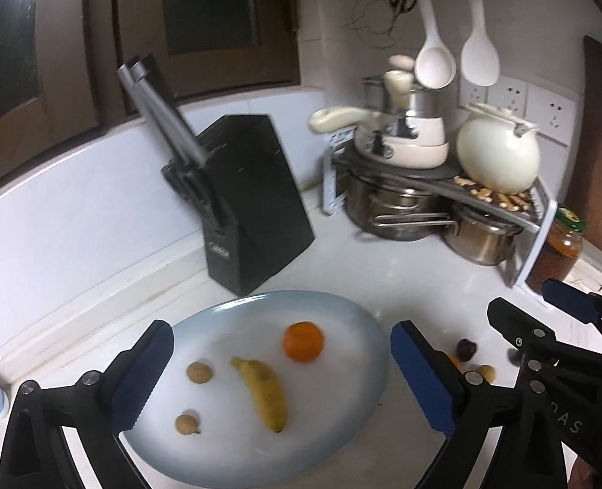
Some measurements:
[INFO] the spot at <194, 165>/the pale blue oval plate at <328, 312> farther from lens: the pale blue oval plate at <328, 312>
[INFO] closer: the white kettle at <498, 149> or the banana at <264, 391>: the banana
[INFO] the black knife block at <251, 200> distance from viewpoint: 0.30 meters
